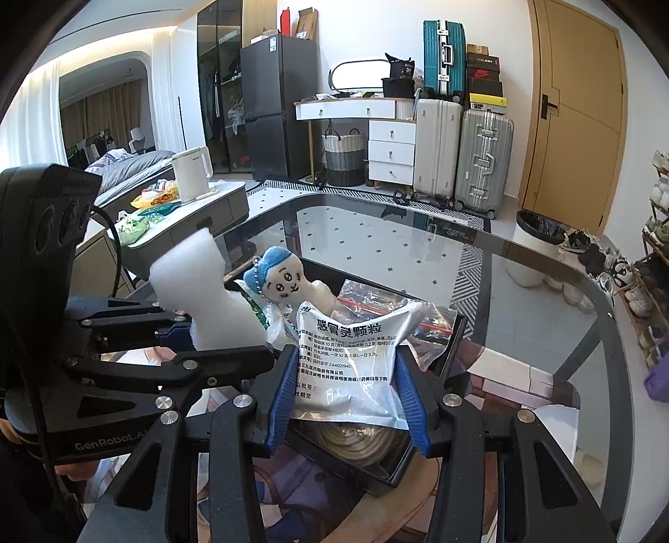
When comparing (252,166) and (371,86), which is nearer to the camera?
(371,86)

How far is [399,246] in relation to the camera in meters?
0.395

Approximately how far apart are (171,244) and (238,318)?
85.3cm

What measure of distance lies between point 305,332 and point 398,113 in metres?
1.814

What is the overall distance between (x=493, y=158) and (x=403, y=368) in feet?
5.582

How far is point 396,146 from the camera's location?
1.569 m

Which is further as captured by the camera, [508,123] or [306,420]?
[508,123]

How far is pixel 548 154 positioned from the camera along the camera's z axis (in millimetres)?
1347

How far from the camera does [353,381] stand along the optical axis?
0.387ft

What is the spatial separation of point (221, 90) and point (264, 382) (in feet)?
9.887

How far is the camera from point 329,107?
5.147 feet

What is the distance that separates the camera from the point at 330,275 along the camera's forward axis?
200 mm

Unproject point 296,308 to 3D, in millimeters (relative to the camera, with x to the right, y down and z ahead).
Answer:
(-35, 13, 175)

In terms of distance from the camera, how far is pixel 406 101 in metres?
1.357

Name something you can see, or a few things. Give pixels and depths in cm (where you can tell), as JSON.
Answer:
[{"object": "coiled cream strap", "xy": [356, 443], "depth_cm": 10.2}, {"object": "dark fridge", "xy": [276, 105], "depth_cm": 166.6}, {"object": "glass-topped counter", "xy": [376, 234]}, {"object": "ball chain", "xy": [256, 279]}]

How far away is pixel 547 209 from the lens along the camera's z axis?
63.66 inches

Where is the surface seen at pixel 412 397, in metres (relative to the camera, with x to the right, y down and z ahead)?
(0.023, 0.039, 0.085)

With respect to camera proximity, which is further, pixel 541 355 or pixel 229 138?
pixel 229 138
